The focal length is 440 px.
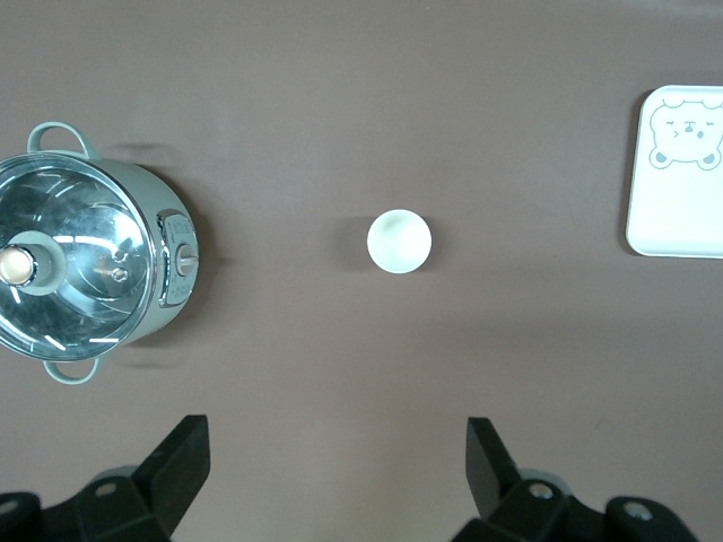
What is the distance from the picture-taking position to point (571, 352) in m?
0.62

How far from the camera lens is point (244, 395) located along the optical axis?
0.65 m

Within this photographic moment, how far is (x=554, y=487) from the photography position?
0.12 metres

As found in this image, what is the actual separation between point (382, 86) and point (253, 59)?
178 millimetres

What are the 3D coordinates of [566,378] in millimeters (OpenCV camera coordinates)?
(291, 149, 629)

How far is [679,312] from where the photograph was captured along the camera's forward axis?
0.61 meters

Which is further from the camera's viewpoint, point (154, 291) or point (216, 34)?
point (216, 34)

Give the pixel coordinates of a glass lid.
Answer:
[85,274]

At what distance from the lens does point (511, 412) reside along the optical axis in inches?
25.18

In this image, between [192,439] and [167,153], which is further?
[167,153]

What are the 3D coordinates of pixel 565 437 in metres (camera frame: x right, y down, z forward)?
(0.295, 0.239, 0.641)

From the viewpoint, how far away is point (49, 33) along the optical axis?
0.59 meters

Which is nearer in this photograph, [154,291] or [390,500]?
[154,291]

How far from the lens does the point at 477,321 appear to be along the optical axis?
624 millimetres

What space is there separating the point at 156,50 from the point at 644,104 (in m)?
0.66

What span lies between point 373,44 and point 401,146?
138mm

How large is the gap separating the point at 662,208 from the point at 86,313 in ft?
2.57

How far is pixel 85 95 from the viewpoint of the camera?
0.60m

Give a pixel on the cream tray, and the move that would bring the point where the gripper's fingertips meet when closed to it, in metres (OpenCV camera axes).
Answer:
(678, 172), offset (0.429, -0.201, 0.415)
